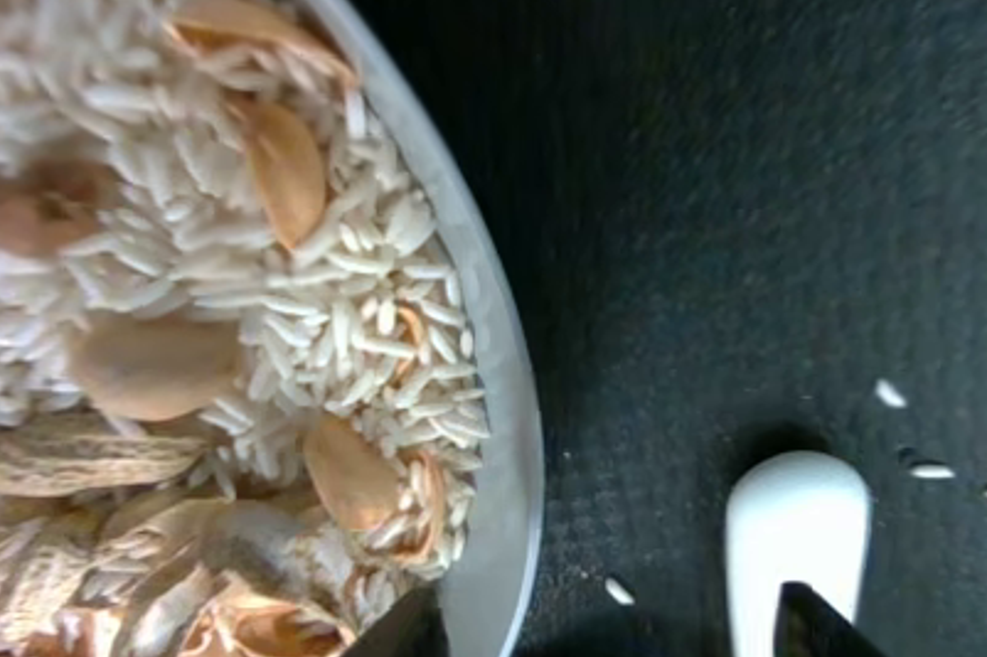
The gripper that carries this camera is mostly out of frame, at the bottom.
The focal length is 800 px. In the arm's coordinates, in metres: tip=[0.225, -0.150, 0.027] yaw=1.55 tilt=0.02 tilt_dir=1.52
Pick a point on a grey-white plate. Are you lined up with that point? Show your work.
Grey-white plate: pixel (498, 367)
Spot straight below the gripper: (606, 458)
Gap right in the picture ≈ -0.014 m
Gap up in the picture ≈ 0.024 m
Picture right, in the arm's axes = (cos(yaw), sin(yaw)) = (cos(1.55), sin(1.55)) = (0.021, 1.000)
Picture up, in the arm's axes = (-sin(yaw), cos(yaw)) = (-1.000, 0.021)
Move = gap right × picture right + gap up × picture up = -0.014 × (0.021, 1.000) + 0.024 × (-1.000, 0.021) = (-0.024, -0.013) m
Target = tip + move = (0.225, -0.150) + (-0.024, -0.013) = (0.201, -0.163) m
Length of the move = √((-0.024)² + (-0.013)²) = 0.027 m
Lined up (within 0.02 m)? 0.027 ≥ 0.02, so no
